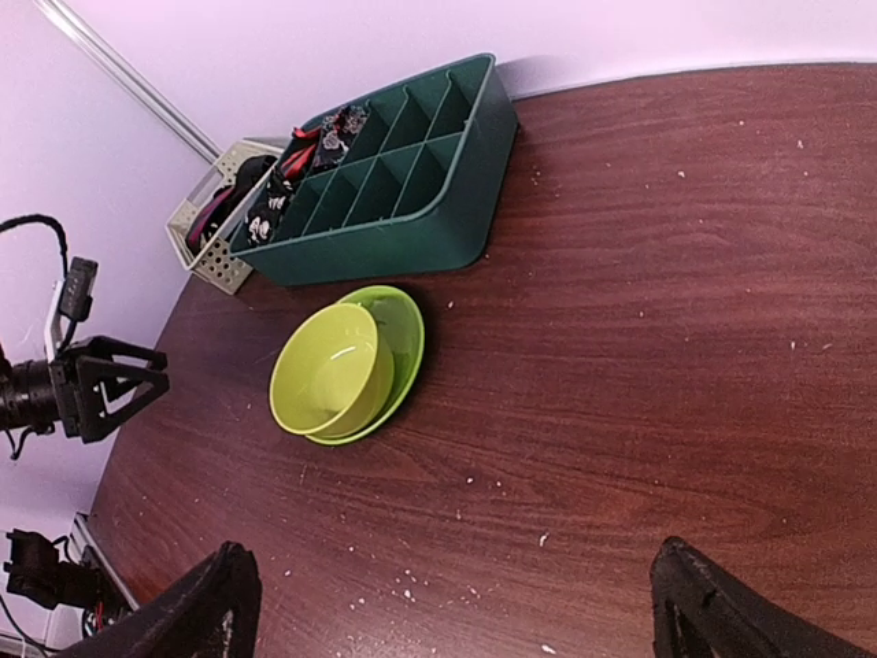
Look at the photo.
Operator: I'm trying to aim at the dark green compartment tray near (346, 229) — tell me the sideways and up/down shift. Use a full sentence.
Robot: In the plane perpendicular to the gripper's axis, the tool must move to align with the dark green compartment tray by 3.4 inches left and 0.4 inches up.
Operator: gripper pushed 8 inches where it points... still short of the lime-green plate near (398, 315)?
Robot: Yes.
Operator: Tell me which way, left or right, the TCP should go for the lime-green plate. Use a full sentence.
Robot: For alignment with the lime-green plate, the direction of travel is left.
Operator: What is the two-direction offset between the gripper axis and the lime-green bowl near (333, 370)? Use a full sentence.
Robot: To center the lime-green bowl near (333, 370) on the tool axis, the gripper moves 4.0 inches left and 4.3 inches down.
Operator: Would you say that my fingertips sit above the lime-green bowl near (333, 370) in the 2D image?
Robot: No.
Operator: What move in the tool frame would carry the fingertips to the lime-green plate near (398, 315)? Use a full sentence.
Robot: The fingertips will meet the lime-green plate near (398, 315) after a gripper-frame move of 1.7 inches left, 2.5 inches down and 12.0 inches forward.
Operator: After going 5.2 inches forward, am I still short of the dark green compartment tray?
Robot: Yes.
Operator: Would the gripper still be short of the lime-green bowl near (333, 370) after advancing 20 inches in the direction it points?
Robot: No.
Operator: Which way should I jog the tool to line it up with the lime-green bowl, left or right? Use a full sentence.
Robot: Horizontally, the lime-green bowl is offset from the gripper to the left.
